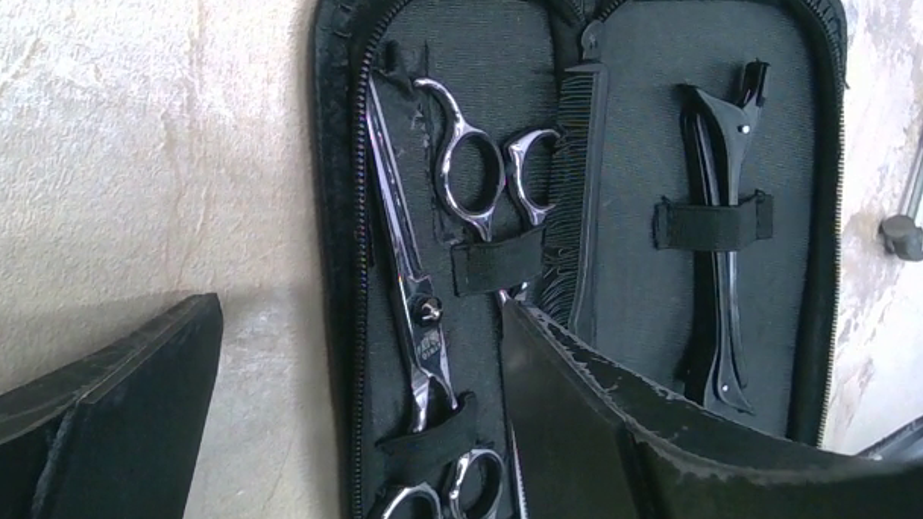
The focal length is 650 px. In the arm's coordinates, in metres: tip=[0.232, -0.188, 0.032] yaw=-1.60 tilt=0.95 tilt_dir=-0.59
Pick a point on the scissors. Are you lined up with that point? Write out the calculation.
Scissors: pixel (421, 313)
Going straight down, the gripper lands at: (305, 294)
Gap right in the picture ~ 0.028 m
Gap up in the picture ~ -0.007 m
Picture right, in the arm's axes = (cos(yaw), sin(yaw)) = (cos(-1.60), sin(-1.60)) = (-0.029, -1.000)
Picture up, in the arm's axes = (-sin(yaw), cos(yaw)) = (1.000, -0.029)
Move = gap right * picture right + gap up * picture up = 0.028 * (-0.029, -1.000) + (-0.007) * (1.000, -0.029) = (-0.008, -0.028) m
Target = tip + move = (0.232, -0.188) + (-0.008, -0.028) = (0.224, -0.216) m
Distance to move = sqrt((-0.008)**2 + (-0.028)**2) = 0.029 m
Lined up (within 0.02 m)? 0.029 >= 0.02, so no
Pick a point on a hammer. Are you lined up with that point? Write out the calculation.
Hammer: pixel (899, 229)
Going straight down, the gripper lands at: (305, 294)
Gap right in the picture ~ 0.446 m
Gap up in the picture ~ -0.012 m, after correcting for the viewing angle (in raw pixels, the point is above the landing spot)
Picture right, in the arm's axes = (cos(yaw), sin(yaw)) = (cos(-1.60), sin(-1.60)) = (-0.029, -1.000)
Picture up, in the arm's axes = (-sin(yaw), cos(yaw)) = (1.000, -0.029)
Move = gap right * picture right + gap up * picture up = 0.446 * (-0.029, -1.000) + (-0.012) * (1.000, -0.029) = (-0.025, -0.446) m
Target = tip + move = (0.232, -0.188) + (-0.025, -0.446) = (0.207, -0.634) m
Distance to move = sqrt((-0.025)**2 + (-0.446)**2) = 0.447 m
Lined up (within 0.02 m)? 0.447 >= 0.02, so no
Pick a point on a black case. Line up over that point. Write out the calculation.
Black case: pixel (483, 25)
Going straight down, the gripper lands at: (305, 294)
Gap right in the picture ~ 0.052 m
Gap up in the picture ~ 0.073 m
Picture right, in the arm's axes = (cos(yaw), sin(yaw)) = (cos(-1.60), sin(-1.60)) = (-0.029, -1.000)
Picture up, in the arm's axes = (-sin(yaw), cos(yaw)) = (1.000, -0.029)
Move = gap right * picture right + gap up * picture up = 0.052 * (-0.029, -1.000) + 0.073 * (1.000, -0.029) = (0.071, -0.054) m
Target = tip + move = (0.232, -0.188) + (0.071, -0.054) = (0.303, -0.242) m
Distance to move = sqrt(0.071**2 + (-0.054)**2) = 0.089 m
Lined up to begin with (within 0.02 m)? 0.089 >= 0.02, so no
